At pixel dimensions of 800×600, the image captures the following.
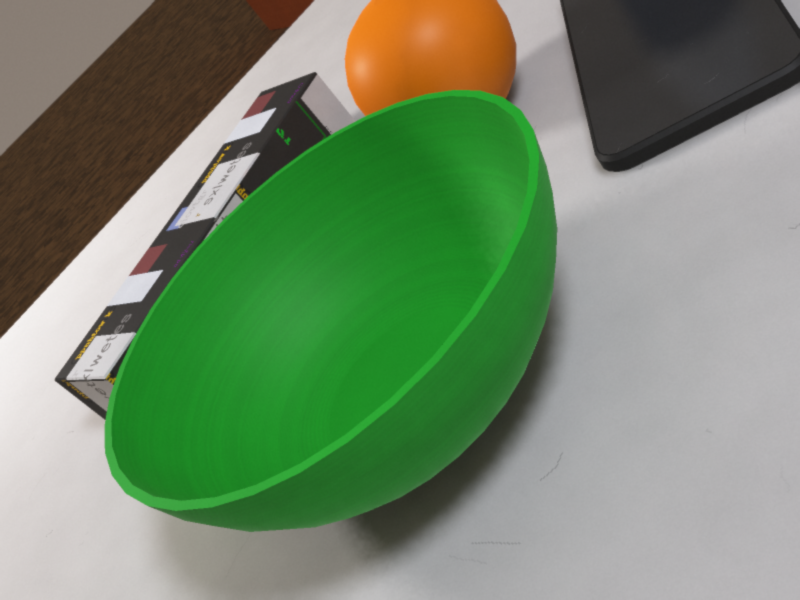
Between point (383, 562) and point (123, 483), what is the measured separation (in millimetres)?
79

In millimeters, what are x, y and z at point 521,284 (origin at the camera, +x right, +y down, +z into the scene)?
(31, -4, 237)

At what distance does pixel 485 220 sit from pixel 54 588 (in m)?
0.225

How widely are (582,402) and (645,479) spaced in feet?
0.119

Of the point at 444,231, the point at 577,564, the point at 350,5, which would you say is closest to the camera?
the point at 577,564

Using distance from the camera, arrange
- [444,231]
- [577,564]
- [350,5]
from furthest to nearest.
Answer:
1. [350,5]
2. [444,231]
3. [577,564]

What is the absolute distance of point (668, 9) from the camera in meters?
0.372

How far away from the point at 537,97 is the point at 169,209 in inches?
10.96

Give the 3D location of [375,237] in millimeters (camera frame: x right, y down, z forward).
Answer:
(-9, -24, 359)

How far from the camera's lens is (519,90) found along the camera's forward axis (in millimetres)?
420

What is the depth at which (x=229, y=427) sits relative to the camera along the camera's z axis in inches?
13.03

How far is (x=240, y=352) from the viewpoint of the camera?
1.155ft

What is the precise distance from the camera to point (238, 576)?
1.020ft

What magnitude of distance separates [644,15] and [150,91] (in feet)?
11.323

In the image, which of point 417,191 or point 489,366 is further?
point 417,191

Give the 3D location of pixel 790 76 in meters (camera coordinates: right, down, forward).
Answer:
(0.127, -0.072, 0.305)

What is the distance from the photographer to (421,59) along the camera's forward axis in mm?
375

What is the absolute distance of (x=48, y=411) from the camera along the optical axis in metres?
0.494

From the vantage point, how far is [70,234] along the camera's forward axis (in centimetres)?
297.0

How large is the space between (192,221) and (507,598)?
0.262 m

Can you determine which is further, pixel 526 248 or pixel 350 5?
pixel 350 5

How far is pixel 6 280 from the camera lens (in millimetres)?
3054
